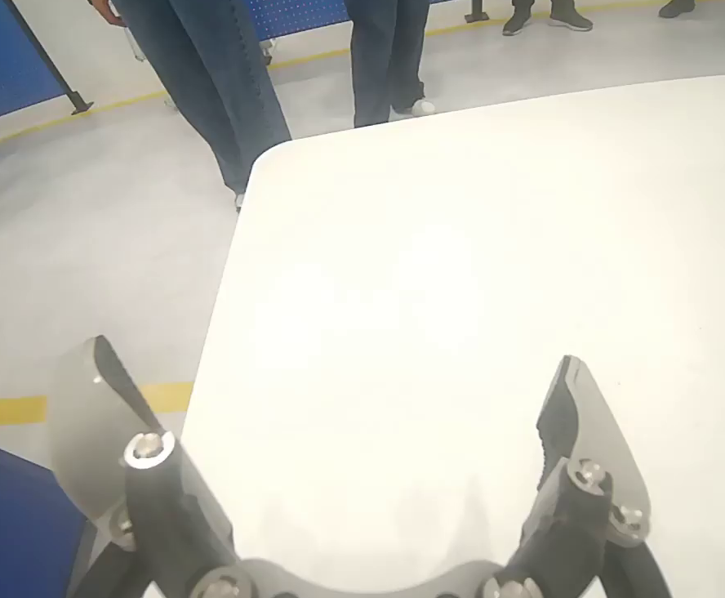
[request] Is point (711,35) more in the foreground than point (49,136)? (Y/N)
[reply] Y
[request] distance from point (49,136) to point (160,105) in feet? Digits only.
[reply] 3.3
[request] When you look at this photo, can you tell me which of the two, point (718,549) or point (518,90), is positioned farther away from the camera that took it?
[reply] point (518,90)
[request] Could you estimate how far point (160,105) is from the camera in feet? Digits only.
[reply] 10.1
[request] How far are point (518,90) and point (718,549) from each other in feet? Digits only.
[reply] 7.5
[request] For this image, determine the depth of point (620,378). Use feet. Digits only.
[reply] 0.8
